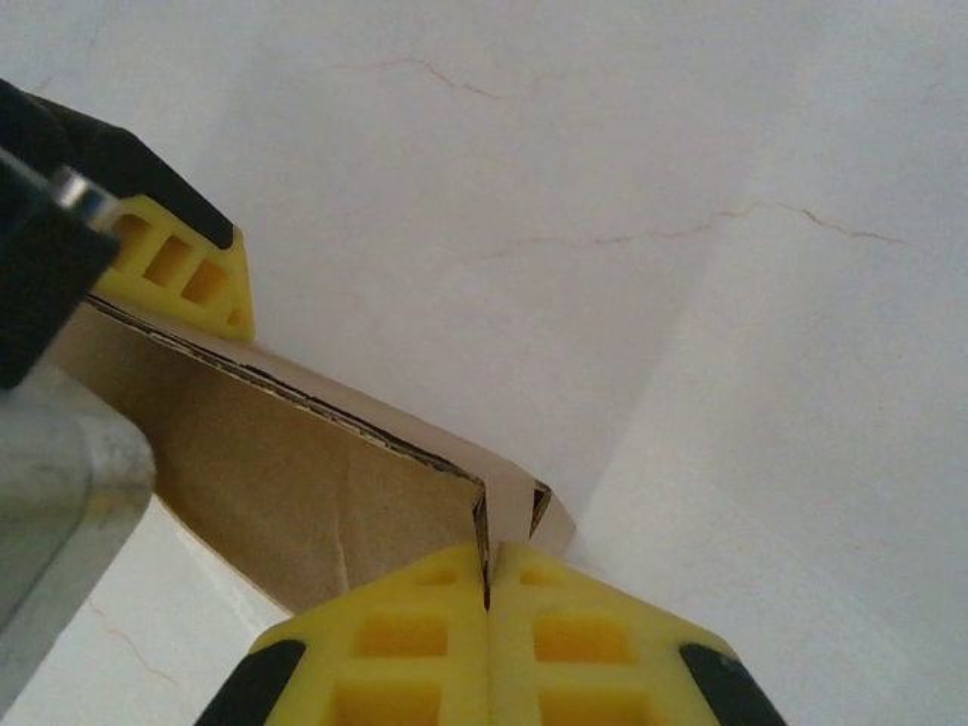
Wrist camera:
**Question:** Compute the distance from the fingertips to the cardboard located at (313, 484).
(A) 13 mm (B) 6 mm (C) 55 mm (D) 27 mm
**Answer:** C

